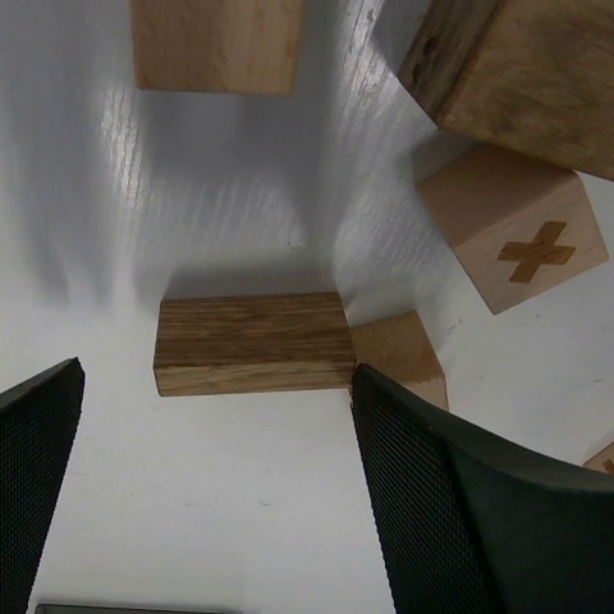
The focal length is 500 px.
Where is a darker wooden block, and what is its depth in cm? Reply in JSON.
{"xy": [250, 344], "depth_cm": 14.9}
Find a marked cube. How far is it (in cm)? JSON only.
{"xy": [513, 214], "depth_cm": 11.3}
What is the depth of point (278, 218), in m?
0.146
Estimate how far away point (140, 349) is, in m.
0.182
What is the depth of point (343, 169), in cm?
13.5
